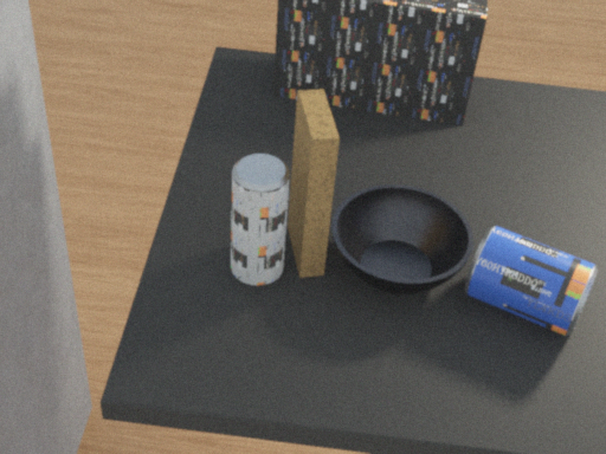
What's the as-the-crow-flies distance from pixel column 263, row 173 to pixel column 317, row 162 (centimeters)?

5.2 cm

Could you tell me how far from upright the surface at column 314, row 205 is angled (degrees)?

0°

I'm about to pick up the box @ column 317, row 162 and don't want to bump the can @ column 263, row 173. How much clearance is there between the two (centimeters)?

1.5 cm

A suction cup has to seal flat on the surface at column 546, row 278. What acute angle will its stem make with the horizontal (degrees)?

55°

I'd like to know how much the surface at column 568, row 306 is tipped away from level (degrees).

62°

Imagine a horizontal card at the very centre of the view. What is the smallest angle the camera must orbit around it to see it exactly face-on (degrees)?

47°

